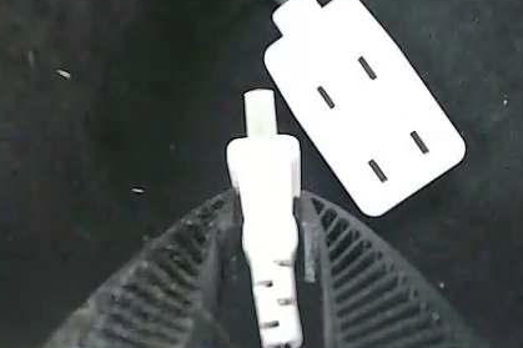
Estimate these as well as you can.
- the white outlet span: 5.9cm.
- the plug camera distance: 12.8cm.
- width of the white outlet: 3.2cm.
- lens-to-white outlet distance: 14.4cm.
